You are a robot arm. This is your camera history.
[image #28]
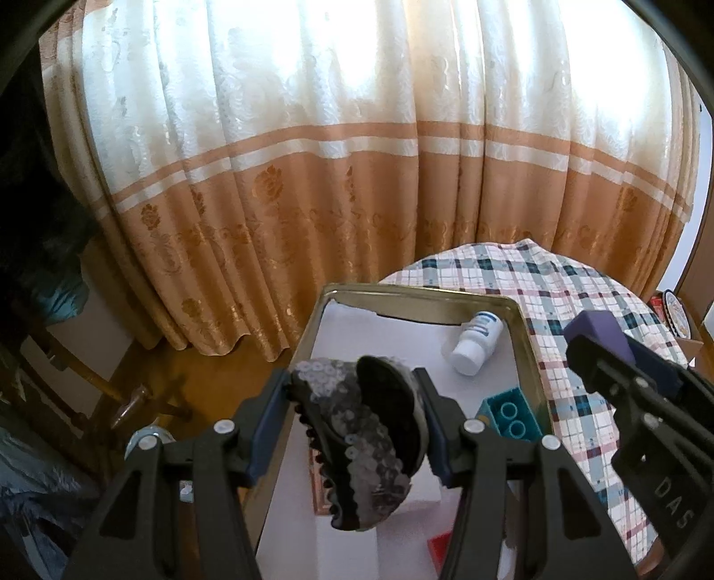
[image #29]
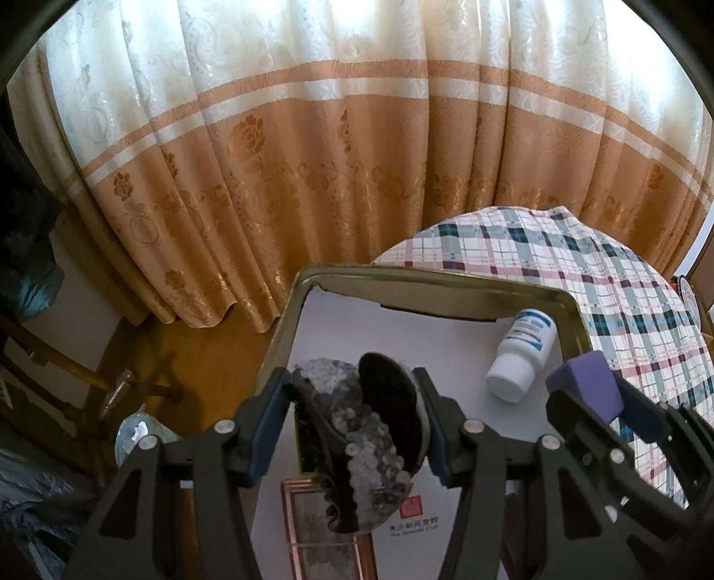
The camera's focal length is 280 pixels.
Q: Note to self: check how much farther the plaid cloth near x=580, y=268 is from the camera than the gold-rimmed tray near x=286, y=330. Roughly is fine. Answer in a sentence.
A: Taking the gold-rimmed tray near x=286, y=330 as the reference, the plaid cloth near x=580, y=268 is farther away by 51 mm.
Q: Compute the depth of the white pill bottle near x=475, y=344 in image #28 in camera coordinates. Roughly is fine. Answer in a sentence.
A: The estimated depth of the white pill bottle near x=475, y=344 in image #28 from the camera is 217 mm.
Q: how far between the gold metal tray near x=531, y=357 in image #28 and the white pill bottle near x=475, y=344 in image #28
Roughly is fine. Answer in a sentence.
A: The Euclidean distance from the gold metal tray near x=531, y=357 in image #28 to the white pill bottle near x=475, y=344 in image #28 measures 53 mm.
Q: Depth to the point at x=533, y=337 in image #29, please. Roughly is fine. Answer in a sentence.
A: The range from the camera to the point at x=533, y=337 in image #29 is 140 mm.
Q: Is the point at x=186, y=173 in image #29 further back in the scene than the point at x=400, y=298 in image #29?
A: yes
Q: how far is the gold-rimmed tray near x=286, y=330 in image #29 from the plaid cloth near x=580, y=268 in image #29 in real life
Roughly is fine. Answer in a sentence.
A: The direct distance between the plaid cloth near x=580, y=268 in image #29 and the gold-rimmed tray near x=286, y=330 in image #29 works out to 300 mm.
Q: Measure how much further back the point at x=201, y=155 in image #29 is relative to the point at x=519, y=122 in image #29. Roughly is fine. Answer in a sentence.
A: The distance from the camera to the point at x=201, y=155 in image #29 exceeds that to the point at x=519, y=122 in image #29 by 144 mm.
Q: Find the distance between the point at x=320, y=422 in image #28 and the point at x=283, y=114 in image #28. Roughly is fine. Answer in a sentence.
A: The point at x=320, y=422 in image #28 and the point at x=283, y=114 in image #28 are 605 mm apart.
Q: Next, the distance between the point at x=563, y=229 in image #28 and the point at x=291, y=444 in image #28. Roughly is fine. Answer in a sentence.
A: The point at x=563, y=229 in image #28 and the point at x=291, y=444 in image #28 sit about 682 mm from each other.
